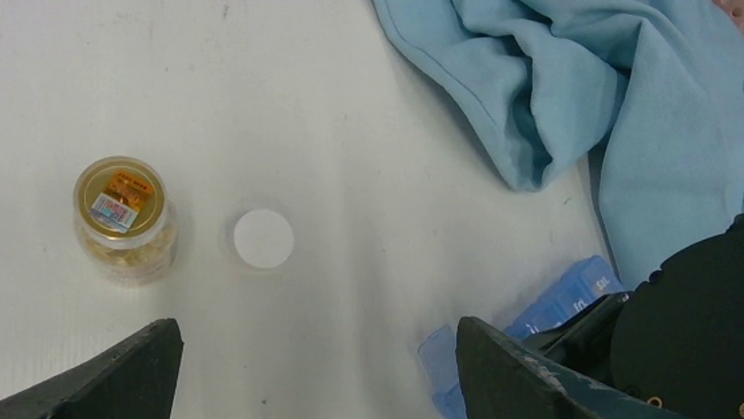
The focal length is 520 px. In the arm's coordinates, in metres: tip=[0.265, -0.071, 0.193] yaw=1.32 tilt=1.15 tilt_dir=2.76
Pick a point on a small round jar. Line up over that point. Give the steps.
Small round jar: at (126, 228)
Where the gripper would land: (241, 364)
Offset right in the picture ~ -0.063 m
Offset up in the picture ~ 0.052 m
Picture right, in the arm's axes = (cos(yaw), sin(yaw)) = (cos(1.32), sin(1.32)) = (0.248, 0.969)
Picture up, in the arm's axes = (-sin(yaw), cos(yaw)) = (-0.969, 0.248)
Move = offset right * picture right + offset up * picture up = -0.063 * (0.248, 0.969) + 0.052 * (-0.969, 0.248) = (-0.066, -0.048) m
Goal = tip + move = (0.265, -0.071) + (-0.066, -0.048) = (0.199, -0.119) m
Length of the move = sqrt((-0.066)**2 + (-0.048)**2) = 0.082 m
Lined up to begin with (within 0.02 m)? 0.082 >= 0.02, so no
